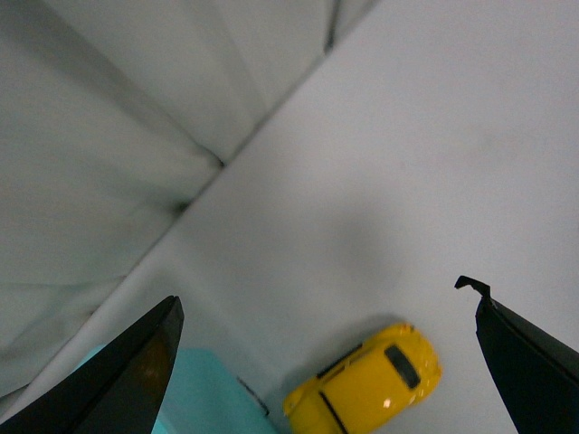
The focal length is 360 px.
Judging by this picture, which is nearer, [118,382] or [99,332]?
[118,382]

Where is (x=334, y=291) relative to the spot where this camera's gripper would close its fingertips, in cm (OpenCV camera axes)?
(2.5, 3.0, 16.7)

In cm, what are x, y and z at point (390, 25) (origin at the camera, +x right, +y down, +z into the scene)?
(8.7, -17.0, 31.0)

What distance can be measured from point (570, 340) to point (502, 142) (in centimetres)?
14.0

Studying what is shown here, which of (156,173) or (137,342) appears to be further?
(156,173)

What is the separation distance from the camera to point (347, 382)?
212 millimetres

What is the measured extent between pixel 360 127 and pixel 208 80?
0.13 m

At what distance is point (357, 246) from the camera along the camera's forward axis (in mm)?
272

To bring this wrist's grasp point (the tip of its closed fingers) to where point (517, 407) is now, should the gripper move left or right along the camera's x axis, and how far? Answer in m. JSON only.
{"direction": "right", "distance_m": 0.044}

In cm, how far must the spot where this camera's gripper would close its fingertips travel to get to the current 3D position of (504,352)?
4.7

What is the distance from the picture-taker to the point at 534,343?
77 mm

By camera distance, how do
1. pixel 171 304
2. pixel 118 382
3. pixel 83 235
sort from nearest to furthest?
1. pixel 118 382
2. pixel 171 304
3. pixel 83 235

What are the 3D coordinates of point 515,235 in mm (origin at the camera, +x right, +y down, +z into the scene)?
(156, 9, 246)

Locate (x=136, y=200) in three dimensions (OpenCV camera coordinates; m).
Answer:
(-0.105, -0.015, 0.248)

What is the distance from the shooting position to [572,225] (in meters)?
0.24

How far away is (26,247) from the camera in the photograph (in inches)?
7.86

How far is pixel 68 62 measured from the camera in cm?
15.0

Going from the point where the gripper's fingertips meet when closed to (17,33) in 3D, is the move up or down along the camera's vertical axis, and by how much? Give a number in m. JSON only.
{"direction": "up", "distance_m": 0.090}

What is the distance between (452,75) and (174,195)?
240 millimetres

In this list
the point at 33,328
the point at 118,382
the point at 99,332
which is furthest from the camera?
the point at 99,332

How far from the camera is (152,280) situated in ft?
1.02

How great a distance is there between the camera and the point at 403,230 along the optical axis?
26.6cm

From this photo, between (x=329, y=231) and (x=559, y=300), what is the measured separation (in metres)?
0.16

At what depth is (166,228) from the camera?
31.4 centimetres

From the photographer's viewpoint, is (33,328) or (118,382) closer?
(118,382)

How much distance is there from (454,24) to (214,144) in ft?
0.72

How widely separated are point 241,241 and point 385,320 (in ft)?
0.42
